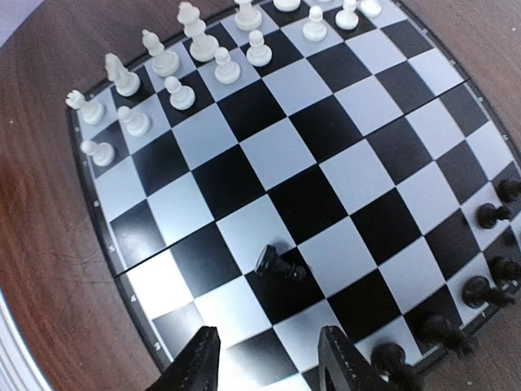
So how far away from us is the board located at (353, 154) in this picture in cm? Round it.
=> 15 centimetres.
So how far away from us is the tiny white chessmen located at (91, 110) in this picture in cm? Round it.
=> 16 centimetres.
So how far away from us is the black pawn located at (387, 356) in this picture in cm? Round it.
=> 11 centimetres.
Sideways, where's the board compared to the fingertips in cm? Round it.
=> 5 centimetres to the right.
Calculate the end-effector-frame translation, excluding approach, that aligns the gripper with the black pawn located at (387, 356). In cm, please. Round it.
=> 6 centimetres to the right, 3 centimetres down.
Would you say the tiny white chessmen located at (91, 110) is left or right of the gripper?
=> Left.
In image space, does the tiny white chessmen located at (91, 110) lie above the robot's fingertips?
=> Yes.
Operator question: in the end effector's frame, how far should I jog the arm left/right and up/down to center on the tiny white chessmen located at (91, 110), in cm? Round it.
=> 12 centimetres to the left, 8 centimetres up.
